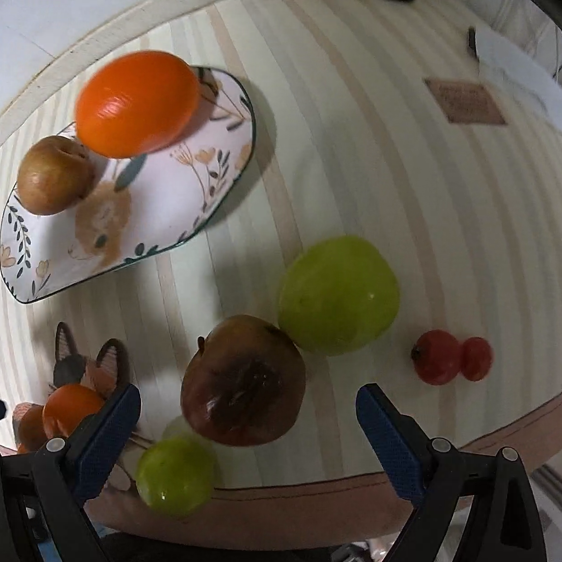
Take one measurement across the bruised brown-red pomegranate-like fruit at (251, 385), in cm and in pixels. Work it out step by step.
Physical span ≈ 5.6 cm
Edge pixels: (188, 364), (302, 402)
Apparent span = √((302 - 188)² + (402 - 364)²) = 120 px
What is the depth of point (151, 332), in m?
0.19
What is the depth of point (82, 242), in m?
0.19
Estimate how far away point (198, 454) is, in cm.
15.7
